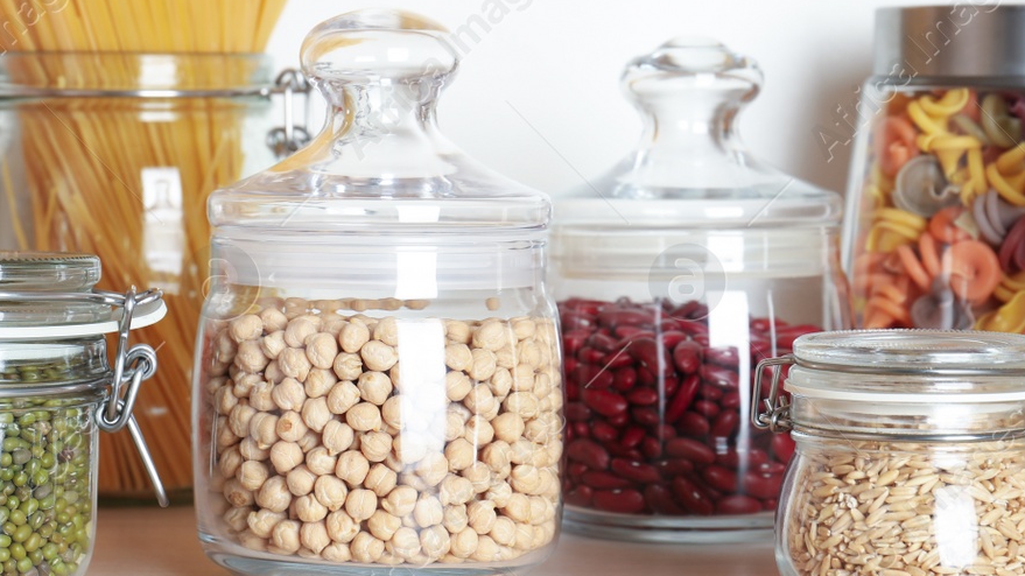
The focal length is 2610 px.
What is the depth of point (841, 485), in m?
0.789
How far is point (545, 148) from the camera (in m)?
1.052
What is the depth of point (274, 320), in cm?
82.2
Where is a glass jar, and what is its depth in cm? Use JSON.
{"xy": [380, 342], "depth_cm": 80.8}
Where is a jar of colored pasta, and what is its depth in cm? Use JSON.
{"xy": [1017, 196], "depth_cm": 92.9}
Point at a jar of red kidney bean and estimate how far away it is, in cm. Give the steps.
Location: (683, 310)
Edges: (660, 538), (713, 42)
Span in pixels = sqrt((713 - 660)^2 + (538 - 42)^2) = 499 px
Actual span ≈ 17.5 cm
Depth = focal length * actual span / span in pixels = 2610 * 17.5 / 499 = 91.5 cm
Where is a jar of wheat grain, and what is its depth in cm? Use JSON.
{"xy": [927, 476], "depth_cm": 78.2}
